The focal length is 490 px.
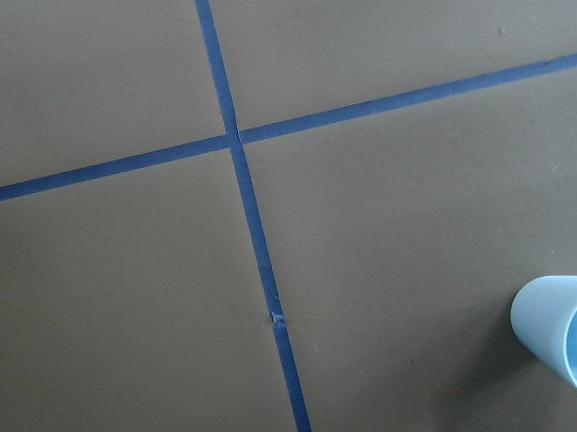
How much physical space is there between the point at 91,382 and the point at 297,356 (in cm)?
14.7

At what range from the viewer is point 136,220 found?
13.73 inches

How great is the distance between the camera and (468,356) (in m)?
0.360

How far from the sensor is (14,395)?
1.123 ft

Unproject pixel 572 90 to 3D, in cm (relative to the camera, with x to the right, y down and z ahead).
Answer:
(20.6, -9.1, 36.7)

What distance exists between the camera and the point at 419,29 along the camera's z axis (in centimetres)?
36.2

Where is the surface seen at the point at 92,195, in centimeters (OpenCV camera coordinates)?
(-13.9, -1.4, 34.7)

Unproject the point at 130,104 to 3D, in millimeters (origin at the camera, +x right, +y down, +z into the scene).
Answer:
(-113, -79, 349)

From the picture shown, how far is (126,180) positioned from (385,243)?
0.624 feet

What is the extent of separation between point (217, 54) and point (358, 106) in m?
0.108

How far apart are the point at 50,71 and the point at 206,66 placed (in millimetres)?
111

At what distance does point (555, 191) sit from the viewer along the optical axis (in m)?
0.365

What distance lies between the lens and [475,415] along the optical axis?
360 mm

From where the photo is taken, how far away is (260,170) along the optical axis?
13.94 inches

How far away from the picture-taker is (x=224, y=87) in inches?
13.91

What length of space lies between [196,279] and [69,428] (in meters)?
0.139

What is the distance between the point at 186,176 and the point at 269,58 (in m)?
0.103

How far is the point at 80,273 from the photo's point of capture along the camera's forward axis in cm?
34.6
